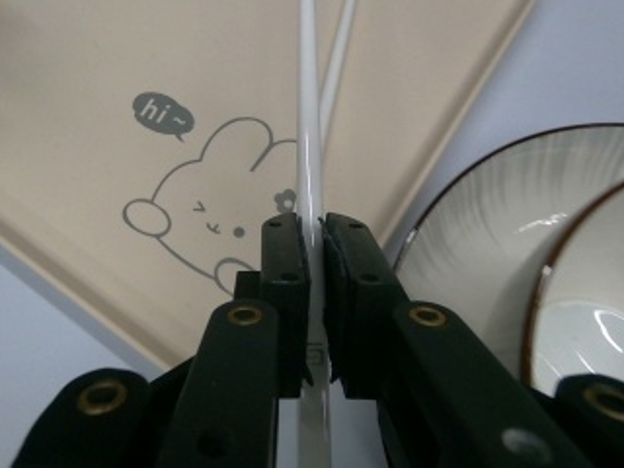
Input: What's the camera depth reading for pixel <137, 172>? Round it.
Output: 7 in
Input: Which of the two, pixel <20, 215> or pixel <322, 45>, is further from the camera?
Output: pixel <322, 45>
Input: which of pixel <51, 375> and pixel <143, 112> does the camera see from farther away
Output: pixel <143, 112>
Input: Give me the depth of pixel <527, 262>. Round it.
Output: 7 in
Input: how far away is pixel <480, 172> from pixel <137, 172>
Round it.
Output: 5 in
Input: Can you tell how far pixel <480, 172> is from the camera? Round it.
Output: 6 in
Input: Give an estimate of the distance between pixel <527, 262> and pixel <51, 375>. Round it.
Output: 7 in
